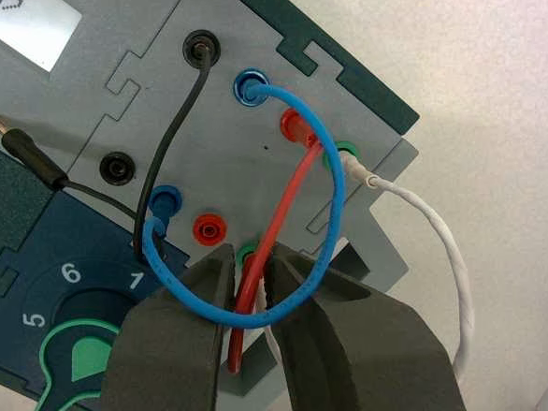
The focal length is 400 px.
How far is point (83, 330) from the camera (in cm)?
16.2
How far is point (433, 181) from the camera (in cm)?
26.2
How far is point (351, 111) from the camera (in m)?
0.15
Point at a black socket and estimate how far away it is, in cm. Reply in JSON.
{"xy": [116, 168], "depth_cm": 15.9}
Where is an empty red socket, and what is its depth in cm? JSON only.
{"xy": [209, 228], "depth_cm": 17.0}
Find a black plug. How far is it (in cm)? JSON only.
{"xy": [27, 145], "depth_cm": 14.2}
